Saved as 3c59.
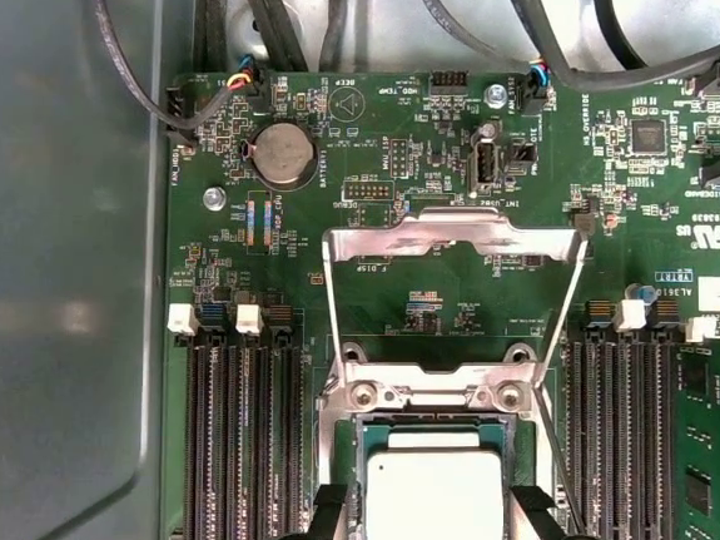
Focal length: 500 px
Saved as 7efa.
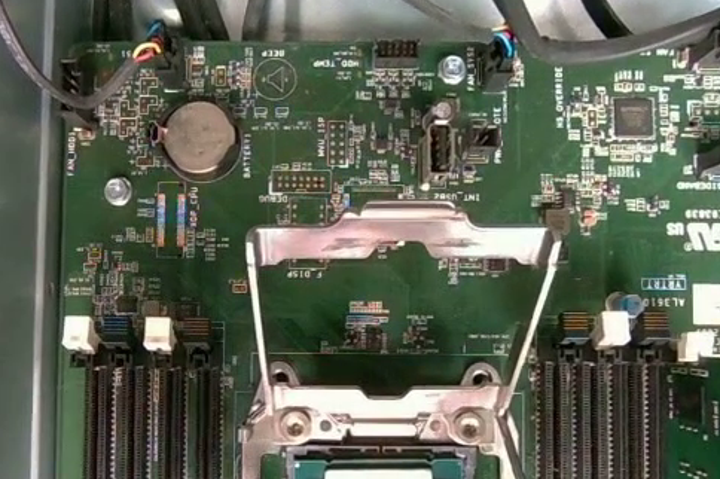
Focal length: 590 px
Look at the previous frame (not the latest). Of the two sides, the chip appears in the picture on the right.
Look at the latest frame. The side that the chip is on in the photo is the right.
